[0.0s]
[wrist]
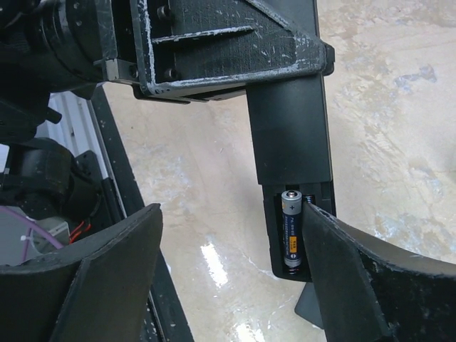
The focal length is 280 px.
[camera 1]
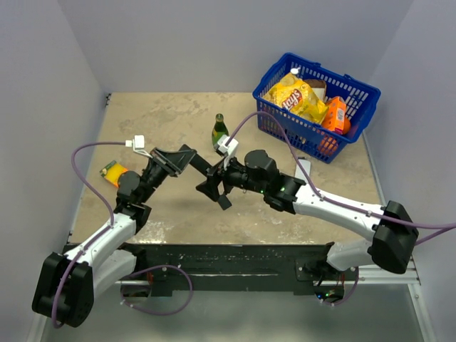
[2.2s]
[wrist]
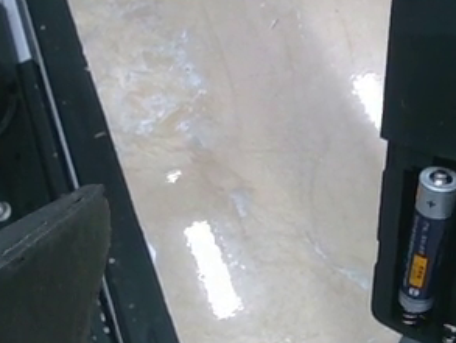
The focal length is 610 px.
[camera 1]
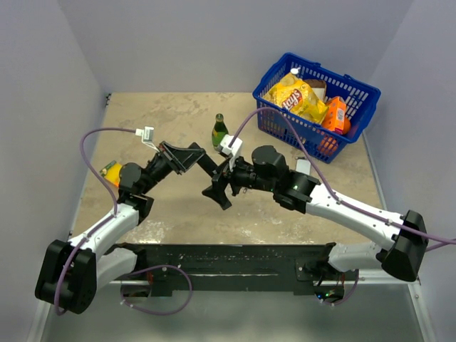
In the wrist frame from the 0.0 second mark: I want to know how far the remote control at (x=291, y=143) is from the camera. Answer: 136 millimeters.
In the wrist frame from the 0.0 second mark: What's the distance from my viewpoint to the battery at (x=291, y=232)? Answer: 140 millimeters.
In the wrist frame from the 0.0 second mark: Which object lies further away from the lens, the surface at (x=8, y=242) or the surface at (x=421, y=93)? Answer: The surface at (x=8, y=242).
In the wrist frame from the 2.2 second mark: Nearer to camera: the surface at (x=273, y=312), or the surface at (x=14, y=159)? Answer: The surface at (x=273, y=312).
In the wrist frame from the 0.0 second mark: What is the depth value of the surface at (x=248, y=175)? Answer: 400 millimeters.
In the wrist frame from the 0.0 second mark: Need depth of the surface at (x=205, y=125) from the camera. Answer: 456 millimeters.
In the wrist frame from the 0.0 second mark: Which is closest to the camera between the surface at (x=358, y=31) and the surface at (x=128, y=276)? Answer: The surface at (x=128, y=276).
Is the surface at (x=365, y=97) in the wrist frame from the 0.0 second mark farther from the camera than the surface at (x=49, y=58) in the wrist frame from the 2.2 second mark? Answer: No.
